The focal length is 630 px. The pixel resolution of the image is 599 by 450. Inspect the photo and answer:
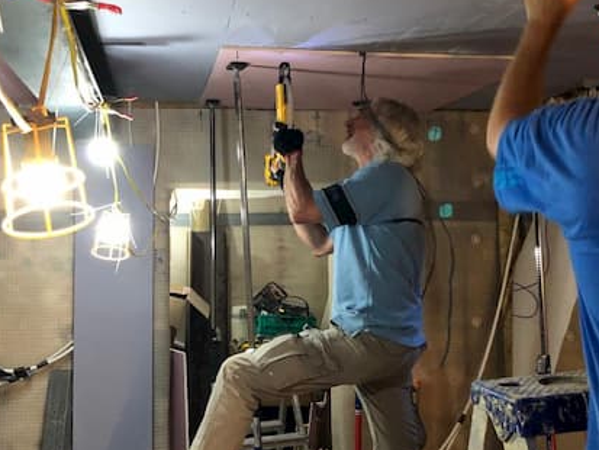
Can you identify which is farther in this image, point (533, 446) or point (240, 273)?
point (240, 273)

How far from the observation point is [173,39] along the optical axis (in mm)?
2315

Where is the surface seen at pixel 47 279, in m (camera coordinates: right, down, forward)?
(-1.27, 0.27, 3.14)

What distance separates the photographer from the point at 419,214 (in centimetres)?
229

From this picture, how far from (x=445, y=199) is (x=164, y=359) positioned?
1774 millimetres

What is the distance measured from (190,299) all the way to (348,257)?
7.40 ft

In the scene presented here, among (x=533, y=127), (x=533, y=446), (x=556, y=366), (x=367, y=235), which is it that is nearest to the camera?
(x=533, y=127)

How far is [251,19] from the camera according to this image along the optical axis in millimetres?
2131

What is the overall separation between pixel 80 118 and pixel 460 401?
8.29 feet

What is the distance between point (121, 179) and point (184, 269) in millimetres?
1620

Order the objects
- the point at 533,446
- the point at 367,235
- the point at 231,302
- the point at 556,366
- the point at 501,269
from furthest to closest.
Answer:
the point at 231,302, the point at 501,269, the point at 556,366, the point at 367,235, the point at 533,446

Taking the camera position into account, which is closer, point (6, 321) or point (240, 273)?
point (6, 321)

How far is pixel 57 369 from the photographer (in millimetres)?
3112

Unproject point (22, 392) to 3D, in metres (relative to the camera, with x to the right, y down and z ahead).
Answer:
(-1.36, 0.82, 3.09)

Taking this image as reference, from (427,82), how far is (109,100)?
1.48 metres

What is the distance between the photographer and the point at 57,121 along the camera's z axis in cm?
134

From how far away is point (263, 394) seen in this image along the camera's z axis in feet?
6.51

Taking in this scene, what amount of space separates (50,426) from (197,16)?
2.13m

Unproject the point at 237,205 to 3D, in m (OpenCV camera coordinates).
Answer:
(-0.44, -0.14, 4.44)

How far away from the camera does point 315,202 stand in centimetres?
233

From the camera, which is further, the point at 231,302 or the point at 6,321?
the point at 231,302

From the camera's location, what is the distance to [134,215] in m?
3.18

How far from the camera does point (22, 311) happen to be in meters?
3.11
